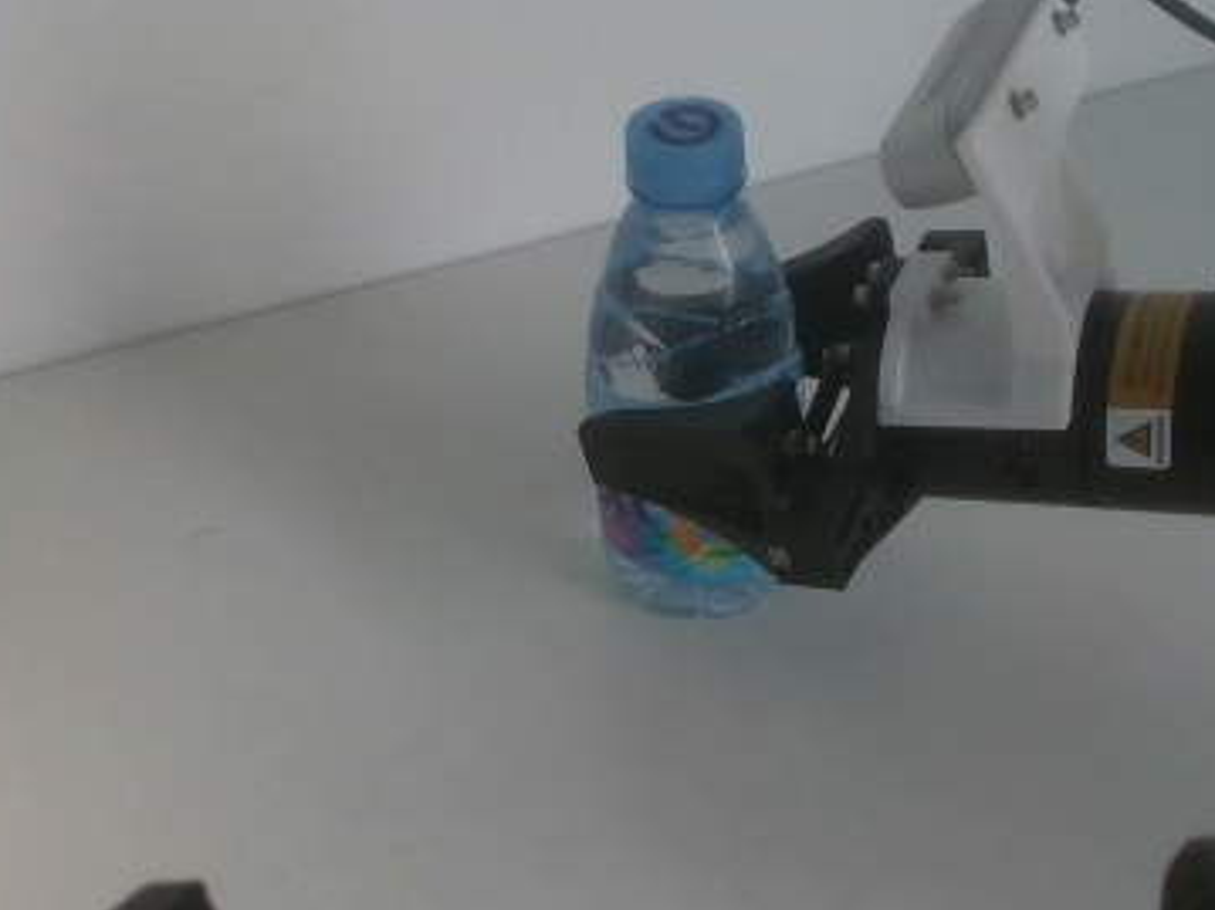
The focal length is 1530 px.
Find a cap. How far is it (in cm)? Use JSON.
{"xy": [685, 126], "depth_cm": 39.8}
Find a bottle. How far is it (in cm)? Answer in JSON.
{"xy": [695, 309], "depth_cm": 41.7}
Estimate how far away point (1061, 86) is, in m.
0.36
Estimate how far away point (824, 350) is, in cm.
43.7
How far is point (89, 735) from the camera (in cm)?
47.1
